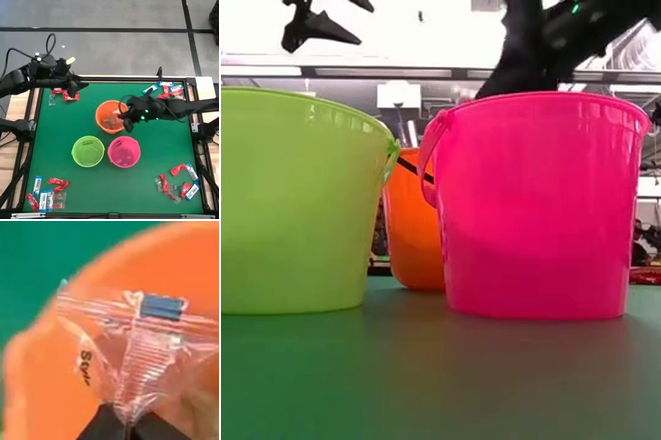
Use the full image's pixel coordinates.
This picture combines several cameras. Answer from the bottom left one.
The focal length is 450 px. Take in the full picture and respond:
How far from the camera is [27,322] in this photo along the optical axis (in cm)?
40.3

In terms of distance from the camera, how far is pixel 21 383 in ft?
0.636

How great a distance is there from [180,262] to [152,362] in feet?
0.401

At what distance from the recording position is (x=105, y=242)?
0.421 m

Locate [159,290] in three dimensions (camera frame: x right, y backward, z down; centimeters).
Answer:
(2.5, -22.9, -2.0)

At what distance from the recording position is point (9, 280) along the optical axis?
441mm

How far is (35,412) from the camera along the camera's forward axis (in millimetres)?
196

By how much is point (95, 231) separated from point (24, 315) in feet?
0.343

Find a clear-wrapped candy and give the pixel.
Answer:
[138, 340]

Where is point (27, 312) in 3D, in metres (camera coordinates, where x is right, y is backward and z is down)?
(-0.075, -0.410, -0.016)

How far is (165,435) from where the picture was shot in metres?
0.087

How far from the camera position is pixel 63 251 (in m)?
0.435

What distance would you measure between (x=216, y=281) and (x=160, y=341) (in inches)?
4.92

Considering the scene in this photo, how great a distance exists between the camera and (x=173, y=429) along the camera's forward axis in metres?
0.091
